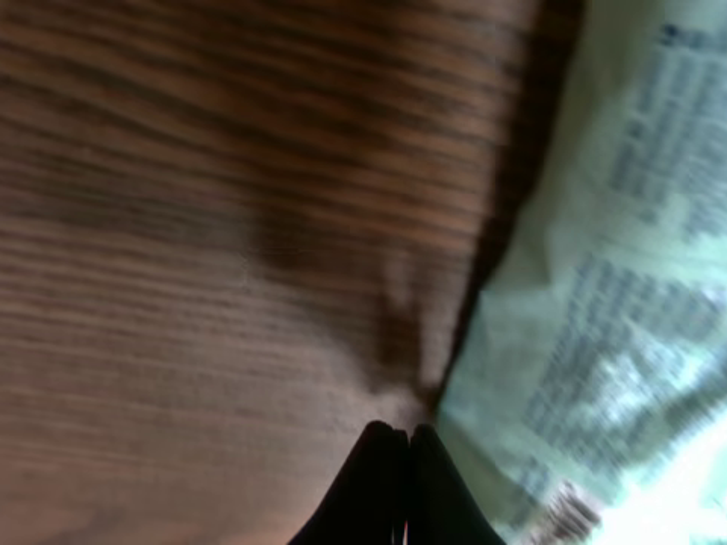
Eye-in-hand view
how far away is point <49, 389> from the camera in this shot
0.105 m

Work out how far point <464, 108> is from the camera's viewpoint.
0.071 m

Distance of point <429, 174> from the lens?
0.077 m

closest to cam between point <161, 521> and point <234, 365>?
point <234, 365>

